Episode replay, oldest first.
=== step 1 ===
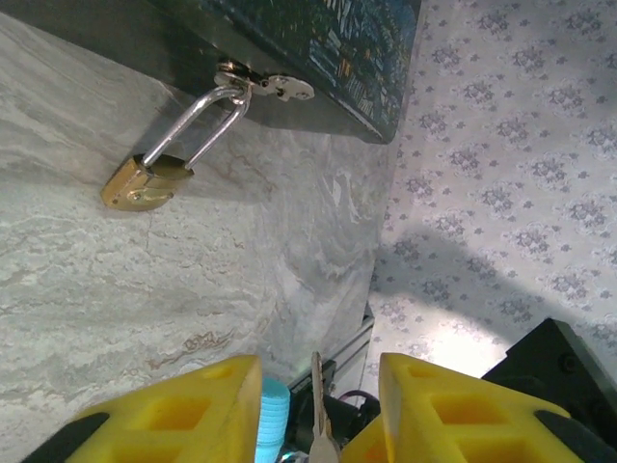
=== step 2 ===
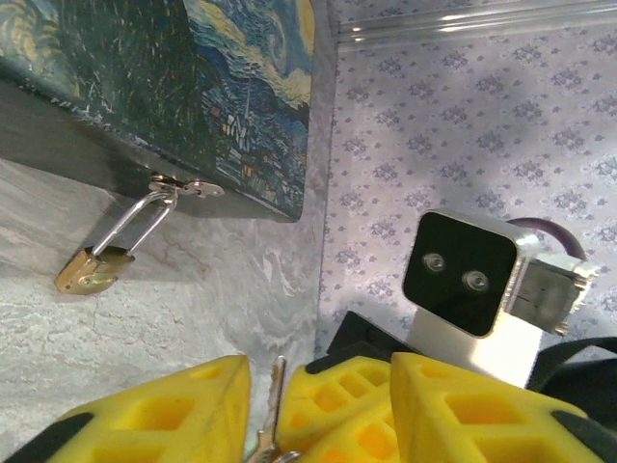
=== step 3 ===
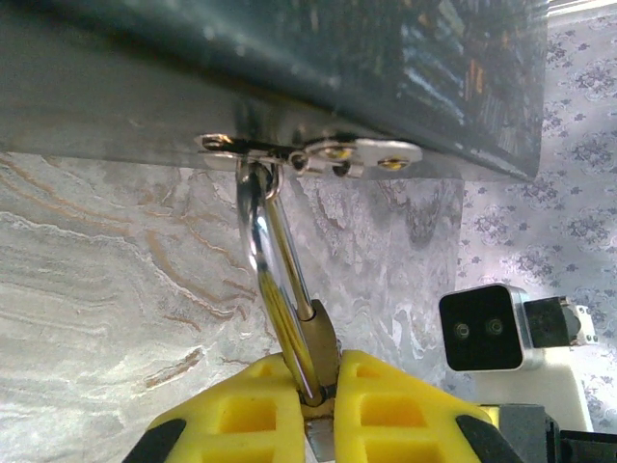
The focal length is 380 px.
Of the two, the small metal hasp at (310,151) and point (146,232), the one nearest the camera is the small metal hasp at (310,151).
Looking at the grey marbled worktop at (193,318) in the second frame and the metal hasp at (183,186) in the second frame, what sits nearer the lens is the metal hasp.
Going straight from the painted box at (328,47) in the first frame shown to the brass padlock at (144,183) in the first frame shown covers 88mm.
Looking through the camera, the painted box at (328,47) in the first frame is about 130mm away.
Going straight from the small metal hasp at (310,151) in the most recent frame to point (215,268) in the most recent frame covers 95mm.
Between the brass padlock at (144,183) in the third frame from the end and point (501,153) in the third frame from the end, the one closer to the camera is the brass padlock at (144,183) in the third frame from the end.
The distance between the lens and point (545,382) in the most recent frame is 179mm.
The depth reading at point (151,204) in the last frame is 122mm.
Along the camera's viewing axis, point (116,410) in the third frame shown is 115mm out.
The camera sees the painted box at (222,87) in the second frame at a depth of 177mm.
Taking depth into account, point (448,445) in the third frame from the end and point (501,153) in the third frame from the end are 664mm apart.
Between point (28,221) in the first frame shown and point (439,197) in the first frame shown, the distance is 625mm.
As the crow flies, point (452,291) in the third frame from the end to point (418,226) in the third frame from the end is 128mm.
